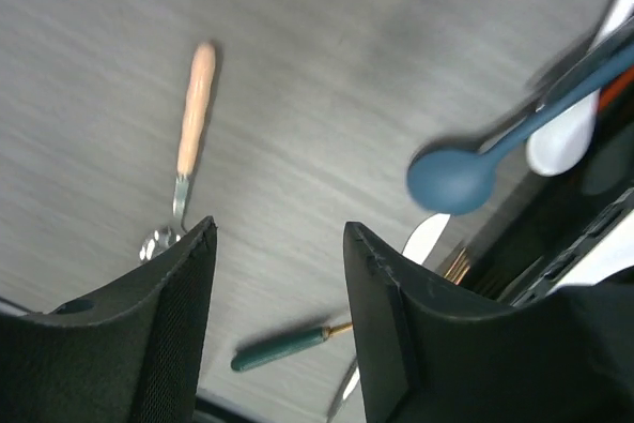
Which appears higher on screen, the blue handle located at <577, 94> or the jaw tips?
the blue handle located at <577, 94>
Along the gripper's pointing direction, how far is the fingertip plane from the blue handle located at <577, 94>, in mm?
67
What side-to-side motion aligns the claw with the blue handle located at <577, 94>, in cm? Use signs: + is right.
+13.4
